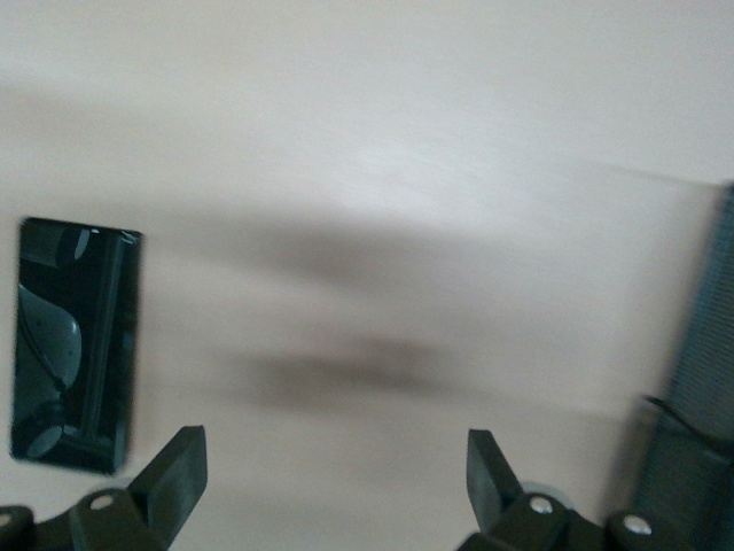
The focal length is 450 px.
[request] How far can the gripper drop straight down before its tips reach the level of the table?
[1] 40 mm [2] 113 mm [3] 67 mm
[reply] [2]
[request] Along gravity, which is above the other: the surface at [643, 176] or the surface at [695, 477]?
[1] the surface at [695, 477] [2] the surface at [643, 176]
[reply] [1]
